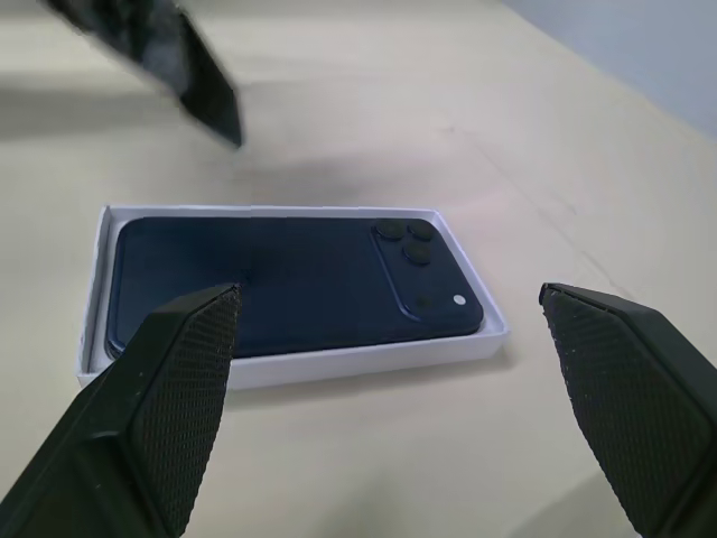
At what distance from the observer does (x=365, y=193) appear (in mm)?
282

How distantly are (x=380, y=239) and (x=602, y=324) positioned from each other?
0.509 feet

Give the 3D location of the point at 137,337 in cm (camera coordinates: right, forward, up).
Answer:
(-3.5, 7.1, -1.1)

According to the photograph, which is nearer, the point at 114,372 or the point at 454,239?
the point at 114,372

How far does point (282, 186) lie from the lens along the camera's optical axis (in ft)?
0.89

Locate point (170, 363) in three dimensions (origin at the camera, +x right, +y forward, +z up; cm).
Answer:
(-2.7, 6.6, -1.4)

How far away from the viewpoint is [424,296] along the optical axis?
20.8 centimetres

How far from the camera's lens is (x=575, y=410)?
8.6 centimetres

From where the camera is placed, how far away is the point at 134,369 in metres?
0.06

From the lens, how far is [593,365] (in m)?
0.08

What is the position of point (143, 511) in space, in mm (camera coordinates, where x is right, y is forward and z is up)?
(-29, 60, -34)

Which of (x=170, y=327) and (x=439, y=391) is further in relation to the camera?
(x=439, y=391)

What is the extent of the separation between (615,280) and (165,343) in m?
0.28

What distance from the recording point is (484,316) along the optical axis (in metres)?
0.22

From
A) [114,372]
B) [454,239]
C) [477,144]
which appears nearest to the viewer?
[114,372]

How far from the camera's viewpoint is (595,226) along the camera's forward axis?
31.1 cm

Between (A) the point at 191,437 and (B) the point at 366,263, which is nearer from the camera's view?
(A) the point at 191,437

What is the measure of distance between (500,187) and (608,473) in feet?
0.90

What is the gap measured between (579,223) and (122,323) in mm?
290

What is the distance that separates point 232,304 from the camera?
0.10 m

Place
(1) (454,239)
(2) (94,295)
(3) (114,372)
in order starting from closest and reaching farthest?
1. (3) (114,372)
2. (2) (94,295)
3. (1) (454,239)

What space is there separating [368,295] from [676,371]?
0.14 meters

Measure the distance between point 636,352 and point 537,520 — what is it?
11.9cm
